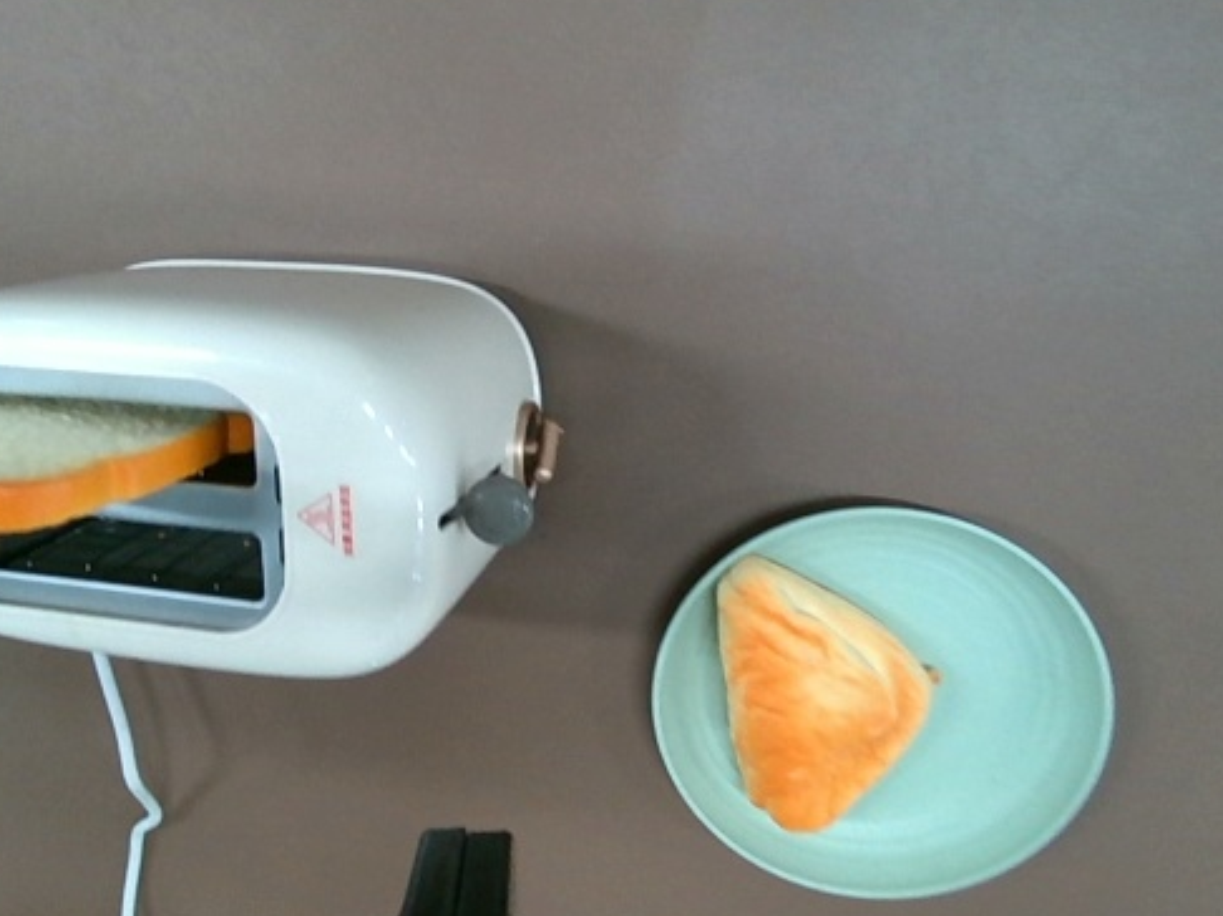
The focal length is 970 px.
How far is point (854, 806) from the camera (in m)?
0.477
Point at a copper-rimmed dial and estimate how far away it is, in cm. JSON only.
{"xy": [539, 449], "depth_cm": 41.5}
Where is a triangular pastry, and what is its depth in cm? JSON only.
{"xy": [809, 693], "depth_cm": 41.8}
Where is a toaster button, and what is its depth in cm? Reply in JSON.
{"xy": [497, 507], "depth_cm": 32.6}
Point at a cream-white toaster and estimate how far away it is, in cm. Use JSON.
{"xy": [363, 376], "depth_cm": 30.5}
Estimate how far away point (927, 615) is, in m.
0.439
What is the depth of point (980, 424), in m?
0.415
